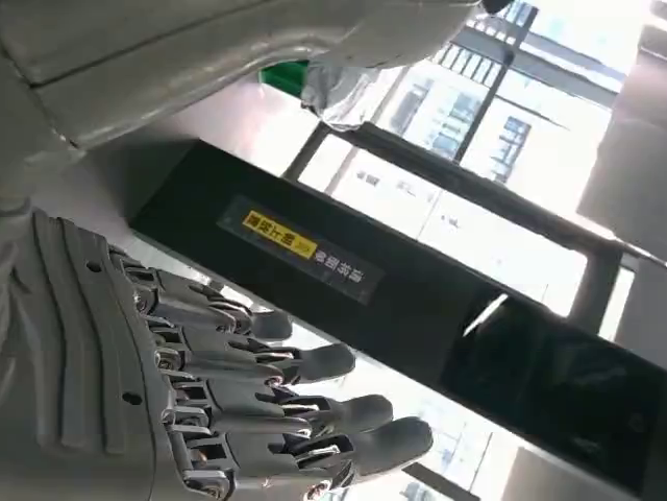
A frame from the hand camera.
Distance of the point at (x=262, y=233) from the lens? 53.1 cm
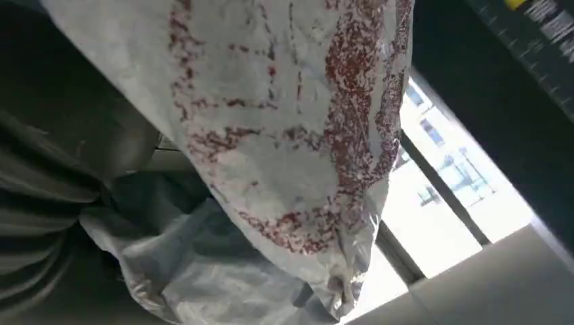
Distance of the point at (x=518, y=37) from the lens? 18.8 cm
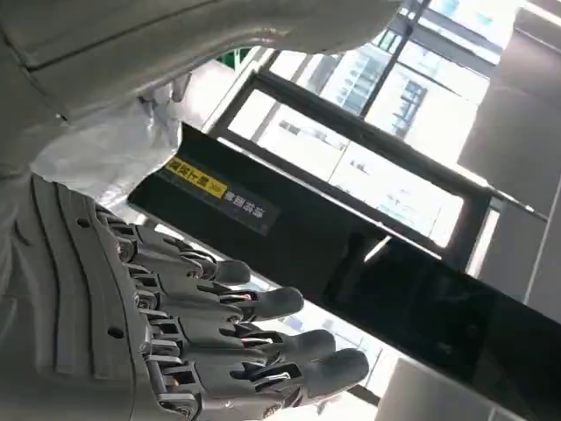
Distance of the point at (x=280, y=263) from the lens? 52.5 cm
